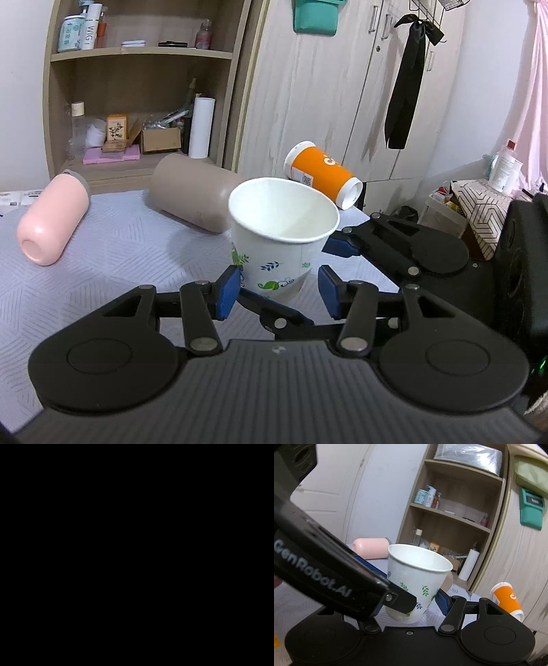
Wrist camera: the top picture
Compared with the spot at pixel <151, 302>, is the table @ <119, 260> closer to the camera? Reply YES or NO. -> NO.
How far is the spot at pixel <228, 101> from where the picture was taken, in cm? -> 60.5cm.
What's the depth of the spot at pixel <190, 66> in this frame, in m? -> 0.711m.
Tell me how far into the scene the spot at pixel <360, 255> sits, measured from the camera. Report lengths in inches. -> 6.8in.
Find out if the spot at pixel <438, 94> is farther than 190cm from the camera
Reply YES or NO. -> NO.
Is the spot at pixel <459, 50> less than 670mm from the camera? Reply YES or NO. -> NO.
